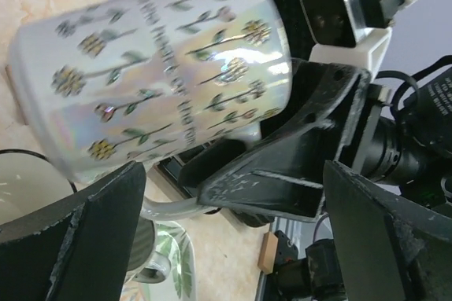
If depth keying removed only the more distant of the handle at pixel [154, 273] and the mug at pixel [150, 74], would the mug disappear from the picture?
no
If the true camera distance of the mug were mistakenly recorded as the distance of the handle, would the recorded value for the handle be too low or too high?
too low
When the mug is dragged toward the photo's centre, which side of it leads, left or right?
right
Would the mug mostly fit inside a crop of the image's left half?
yes
